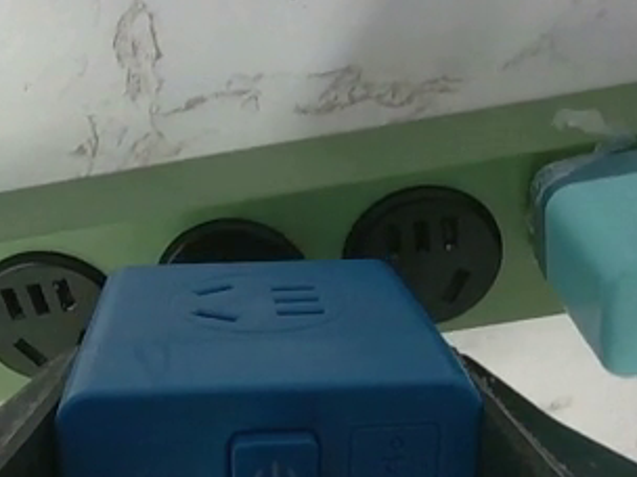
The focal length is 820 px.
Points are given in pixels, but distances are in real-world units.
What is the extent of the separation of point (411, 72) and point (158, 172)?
0.067 metres

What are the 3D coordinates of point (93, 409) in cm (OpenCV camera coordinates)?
(-3.0, 2.3, 10.8)

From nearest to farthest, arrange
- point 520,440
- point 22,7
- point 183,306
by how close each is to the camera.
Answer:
point 520,440
point 183,306
point 22,7

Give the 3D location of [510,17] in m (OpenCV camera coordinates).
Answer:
(0.045, -0.052, 0.196)

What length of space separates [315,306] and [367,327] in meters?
0.012

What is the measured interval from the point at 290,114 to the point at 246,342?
94 millimetres

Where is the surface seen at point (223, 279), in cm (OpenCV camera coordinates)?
(-1.7, 0.7, 14.7)

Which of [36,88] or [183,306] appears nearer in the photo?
[183,306]

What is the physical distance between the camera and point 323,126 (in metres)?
0.206

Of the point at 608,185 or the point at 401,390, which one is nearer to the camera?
the point at 401,390

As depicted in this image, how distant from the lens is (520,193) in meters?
0.186

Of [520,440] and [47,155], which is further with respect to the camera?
[47,155]

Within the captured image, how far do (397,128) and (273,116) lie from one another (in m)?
0.031

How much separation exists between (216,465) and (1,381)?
0.112m

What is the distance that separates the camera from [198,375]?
0.113 m

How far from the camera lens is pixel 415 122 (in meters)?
0.205

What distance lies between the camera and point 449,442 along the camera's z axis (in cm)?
11.3

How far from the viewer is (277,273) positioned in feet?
0.493

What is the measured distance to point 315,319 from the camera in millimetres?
131

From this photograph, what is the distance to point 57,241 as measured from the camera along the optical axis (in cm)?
18.5

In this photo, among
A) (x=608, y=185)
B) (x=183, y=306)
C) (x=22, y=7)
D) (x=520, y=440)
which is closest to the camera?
(x=520, y=440)

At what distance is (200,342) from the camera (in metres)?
0.122

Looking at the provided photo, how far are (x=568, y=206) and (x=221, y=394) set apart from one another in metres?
0.087
